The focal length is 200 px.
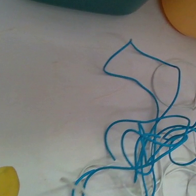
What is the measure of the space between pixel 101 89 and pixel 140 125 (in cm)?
5.0

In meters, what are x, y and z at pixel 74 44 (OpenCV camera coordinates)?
(-0.021, -0.047, 0.181)

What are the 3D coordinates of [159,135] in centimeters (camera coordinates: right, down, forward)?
(6.0, 3.6, 19.1)

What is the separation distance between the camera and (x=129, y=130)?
0.601 feet

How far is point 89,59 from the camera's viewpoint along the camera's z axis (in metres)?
0.18

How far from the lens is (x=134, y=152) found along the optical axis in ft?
0.59

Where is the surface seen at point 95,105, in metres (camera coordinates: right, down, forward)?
(-0.002, 0.007, 0.177)

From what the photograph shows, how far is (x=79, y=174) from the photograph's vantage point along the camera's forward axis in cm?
16.2

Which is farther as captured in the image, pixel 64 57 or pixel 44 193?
pixel 64 57

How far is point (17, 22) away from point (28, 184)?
0.414 ft

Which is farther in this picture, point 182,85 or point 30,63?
point 182,85

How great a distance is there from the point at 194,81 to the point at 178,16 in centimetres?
7.3

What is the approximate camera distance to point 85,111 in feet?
0.57

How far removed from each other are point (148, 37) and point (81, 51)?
0.08 meters

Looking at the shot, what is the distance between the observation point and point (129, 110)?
0.19m

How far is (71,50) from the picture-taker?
0.588 feet

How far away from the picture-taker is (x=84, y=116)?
173mm

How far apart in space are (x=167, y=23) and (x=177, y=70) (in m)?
0.06

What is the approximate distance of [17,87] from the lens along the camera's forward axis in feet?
0.52

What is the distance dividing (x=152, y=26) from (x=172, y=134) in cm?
11.6

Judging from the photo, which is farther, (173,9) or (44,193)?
(173,9)

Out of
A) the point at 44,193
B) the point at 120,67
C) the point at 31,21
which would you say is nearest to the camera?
the point at 44,193

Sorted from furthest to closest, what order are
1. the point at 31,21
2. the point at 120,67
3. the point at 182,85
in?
the point at 182,85 > the point at 120,67 > the point at 31,21
